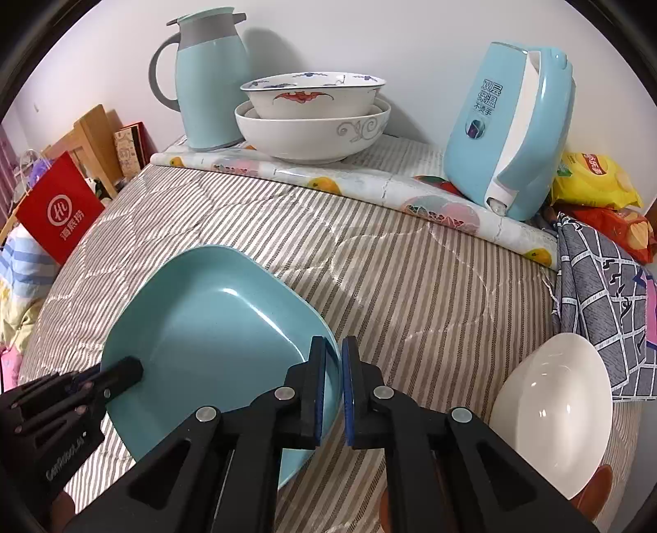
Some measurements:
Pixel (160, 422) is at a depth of 113 millimeters.
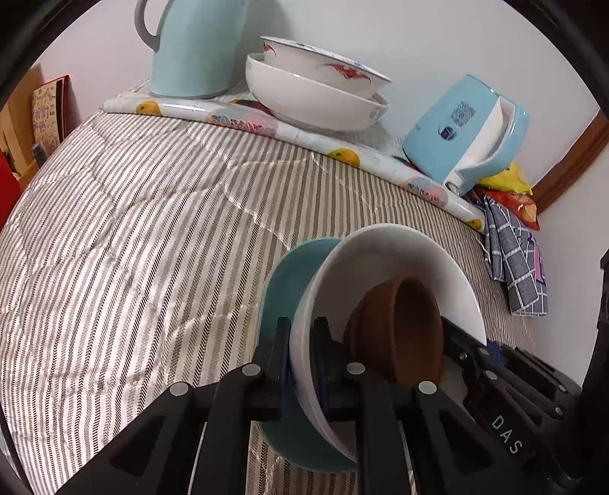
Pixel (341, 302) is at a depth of 117 millimeters.
